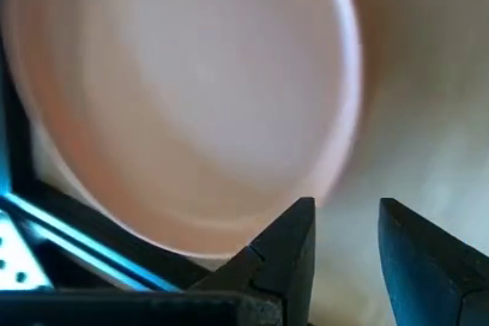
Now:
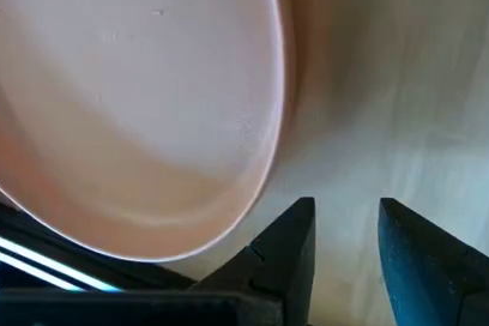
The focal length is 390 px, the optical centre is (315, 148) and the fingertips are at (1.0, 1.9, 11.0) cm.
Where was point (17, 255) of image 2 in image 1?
[62, 234]
